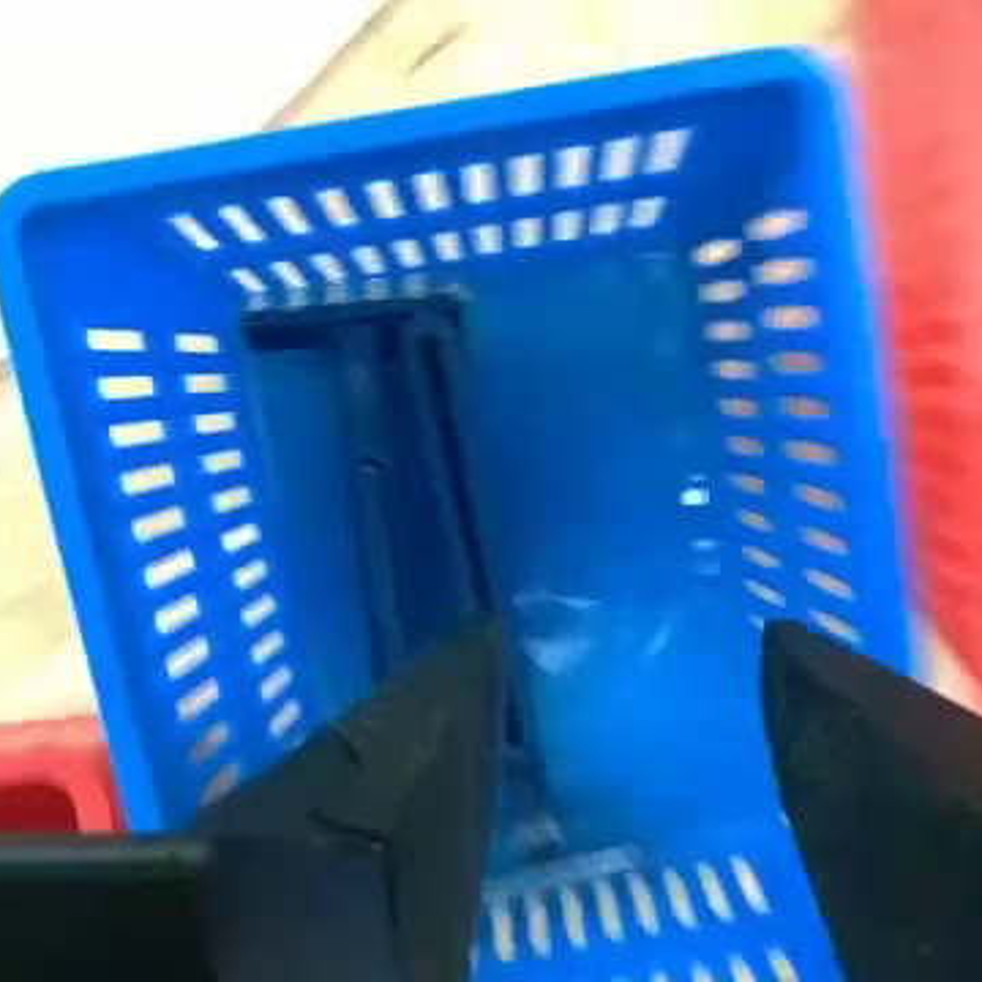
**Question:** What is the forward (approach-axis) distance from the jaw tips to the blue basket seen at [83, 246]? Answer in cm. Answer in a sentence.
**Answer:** The forward offset of the blue basket seen at [83, 246] from the gripper's fingertips along the gripper's axis is 2.8 cm.

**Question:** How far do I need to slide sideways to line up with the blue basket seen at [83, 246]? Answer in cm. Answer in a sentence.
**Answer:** Measured left/right from the fingertips, the blue basket seen at [83, 246] sits 7.5 cm left.

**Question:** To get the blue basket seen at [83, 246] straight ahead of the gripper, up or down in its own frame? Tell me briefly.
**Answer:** It's up.

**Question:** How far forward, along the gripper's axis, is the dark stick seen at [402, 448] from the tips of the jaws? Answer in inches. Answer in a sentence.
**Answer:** In the pointing direction, the distance still to close between the jaws and the dark stick seen at [402, 448] is 2.6 in.

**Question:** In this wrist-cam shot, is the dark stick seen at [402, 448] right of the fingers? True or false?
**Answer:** false

